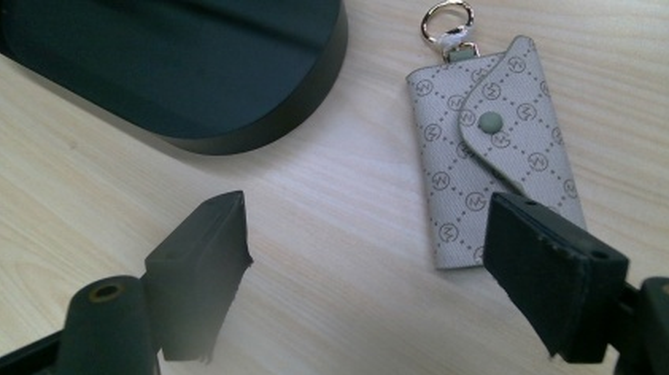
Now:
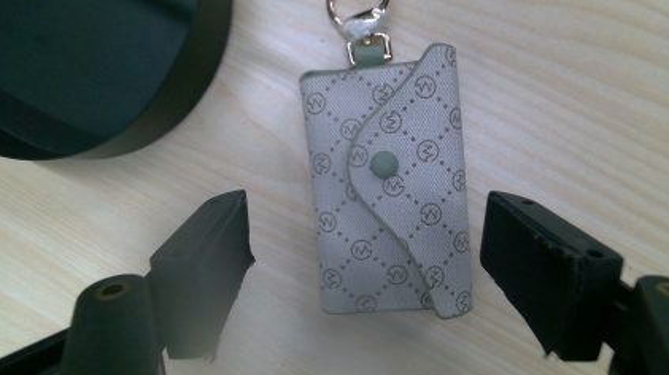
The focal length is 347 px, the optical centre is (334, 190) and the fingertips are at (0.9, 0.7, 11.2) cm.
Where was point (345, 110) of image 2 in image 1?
[450, 89]
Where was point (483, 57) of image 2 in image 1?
[555, 57]
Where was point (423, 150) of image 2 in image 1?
[522, 111]
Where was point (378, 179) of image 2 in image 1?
[486, 134]
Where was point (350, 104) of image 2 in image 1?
[453, 85]
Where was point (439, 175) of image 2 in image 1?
[540, 130]
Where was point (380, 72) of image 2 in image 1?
[475, 61]
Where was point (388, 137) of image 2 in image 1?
[491, 102]
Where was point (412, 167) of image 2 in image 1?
[515, 125]
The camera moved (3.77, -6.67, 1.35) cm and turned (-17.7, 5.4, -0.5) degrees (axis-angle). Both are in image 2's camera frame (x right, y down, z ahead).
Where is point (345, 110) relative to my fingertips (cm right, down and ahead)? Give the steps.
In image 1: (450, 89)
Lens distortion: small
Without the rotation = (450, 89) rotated by (17.7, -5.4, 0.5) degrees = (431, -37)
Shift in y = -37 − 110 = -147 px
Pixels from centre = -37 − 190 = -227 px
Depth = (focal length × move down − pixels from centre × move ahead) / shift = (347 × (-6.67) − (-227) × 1.35) / (-147) = (-2314.49 − (-306.45)) / (-147) = -2008.04 / (-147) = 13.7 cm
Right of the camera = (x − centre x) × depth / focal length = (345 − 334) × 13.7 / 347 = 0.4 cm
Down from the camera = (y − centre y) × depth / focal length = (110 − 190) × 13.7 / 347 = -3.2 cm
From the fingertips = (right, down, depth) − fingertips = (0.4, -3.2, 13.7) − (0.9, 0.7, 11.2) = (-0.5, -3.9, 2.5) cm
Would the fingertips close on that exact spot? no
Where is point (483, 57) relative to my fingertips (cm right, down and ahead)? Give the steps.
In image 1: (555, 57)
Lens distortion: small
Without the rotation = (555, 57) rotated by (17.7, -5.4, 0.5) degrees = (549, -72)
Shift in y = -72 − 57 = -129 px
Pixels from centre = -72 − 190 = -262 px
Depth = (focal length × move down − pixels from centre × move ahead) / shift = (347 × (-6.67) − (-262) × 1.35) / (-129) = (-2314.49 − (-353.7)) / (-129) = -1960.79 / (-129) = 15.2 cm
Right of the camera = (x − centre x) × depth / focal length = (483 − 334) × 15.2 / 347 = 6.5 cm
Down from the camera = (y − centre y) × depth / focal length = (57 − 190) × 15.2 / 347 = -5.8 cm
From the fingertips = (right, down, depth) − fingertips = (6.5, -5.8, 15.2) − (0.9, 0.7, 11.2) = (5.6, -6.5, 4.0) cm
Would the fingertips close on that exact spot? no
